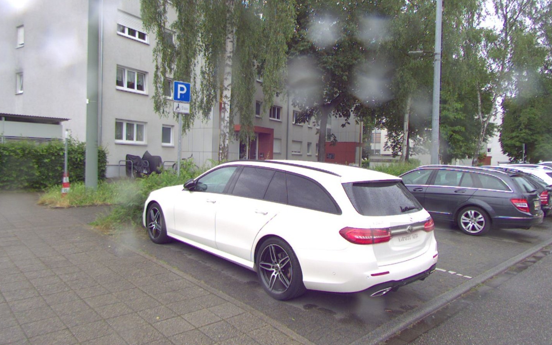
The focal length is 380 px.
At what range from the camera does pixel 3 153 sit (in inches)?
441

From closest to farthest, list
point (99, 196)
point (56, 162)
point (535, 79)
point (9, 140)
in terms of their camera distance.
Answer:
point (99, 196) < point (9, 140) < point (56, 162) < point (535, 79)

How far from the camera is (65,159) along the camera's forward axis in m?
12.4

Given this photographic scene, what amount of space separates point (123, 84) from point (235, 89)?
9457 millimetres

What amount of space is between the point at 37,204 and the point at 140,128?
12.1 metres

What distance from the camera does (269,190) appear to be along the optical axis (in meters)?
4.56

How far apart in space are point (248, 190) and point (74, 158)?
1010cm

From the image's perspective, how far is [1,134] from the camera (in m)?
12.1

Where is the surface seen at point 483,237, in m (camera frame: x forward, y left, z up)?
(8.22, -4.27, -1.29)

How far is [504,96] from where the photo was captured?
30895mm

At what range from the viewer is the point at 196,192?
5561 mm

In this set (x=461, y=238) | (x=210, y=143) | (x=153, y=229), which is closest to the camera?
(x=153, y=229)

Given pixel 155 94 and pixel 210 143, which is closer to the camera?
pixel 155 94

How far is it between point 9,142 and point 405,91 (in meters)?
17.7

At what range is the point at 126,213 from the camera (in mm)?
7087

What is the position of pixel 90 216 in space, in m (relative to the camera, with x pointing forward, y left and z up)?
(7.92, 3.94, -0.91)

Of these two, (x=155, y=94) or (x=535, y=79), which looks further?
(x=535, y=79)

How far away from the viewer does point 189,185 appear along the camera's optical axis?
18.1 ft

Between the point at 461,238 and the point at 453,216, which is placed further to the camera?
the point at 453,216

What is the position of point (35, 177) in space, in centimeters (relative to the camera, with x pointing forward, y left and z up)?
(1184, 772, -16)

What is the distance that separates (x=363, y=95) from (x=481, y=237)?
67.6ft

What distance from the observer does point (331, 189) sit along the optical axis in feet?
13.3

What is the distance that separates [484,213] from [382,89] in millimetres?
18006
